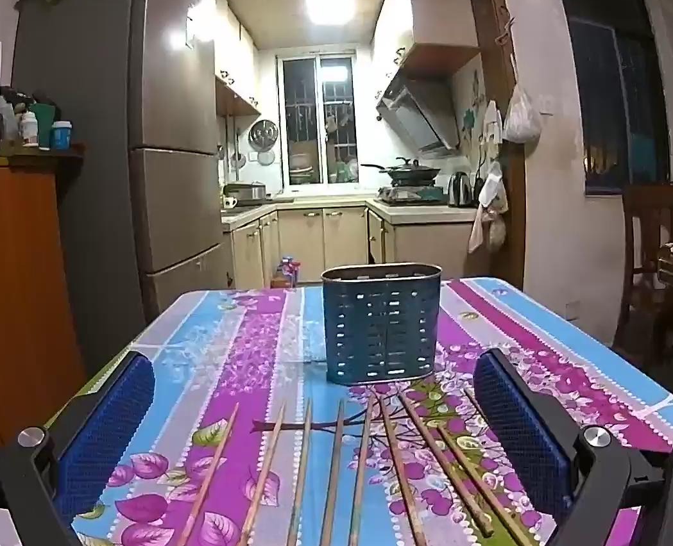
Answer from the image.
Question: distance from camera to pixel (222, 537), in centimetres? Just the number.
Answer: 25.2

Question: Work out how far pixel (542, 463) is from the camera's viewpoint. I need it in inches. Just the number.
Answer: 3.0

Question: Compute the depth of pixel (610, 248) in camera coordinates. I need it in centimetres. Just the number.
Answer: 165.7

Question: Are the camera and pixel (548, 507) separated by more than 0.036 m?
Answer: Yes

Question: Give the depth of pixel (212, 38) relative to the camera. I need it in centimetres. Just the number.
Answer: 129.4

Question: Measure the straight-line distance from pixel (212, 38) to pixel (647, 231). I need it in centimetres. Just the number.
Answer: 224.8

